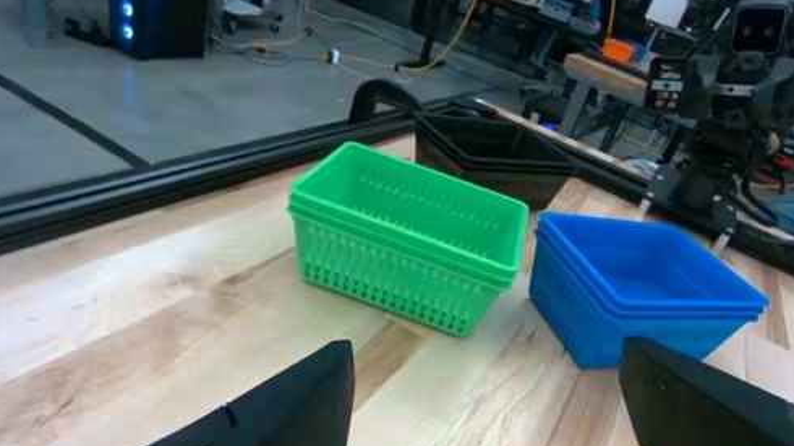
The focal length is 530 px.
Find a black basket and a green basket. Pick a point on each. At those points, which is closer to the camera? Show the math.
Black basket: at (519, 166), depth ≈ 52.7 cm
Green basket: at (410, 235), depth ≈ 32.4 cm
Depths: 32.4 < 52.7
Answer: green basket
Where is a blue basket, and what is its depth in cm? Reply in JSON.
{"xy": [648, 273], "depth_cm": 46.0}
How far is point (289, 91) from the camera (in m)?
3.289
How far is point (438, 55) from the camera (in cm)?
517.3
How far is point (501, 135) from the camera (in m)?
0.628
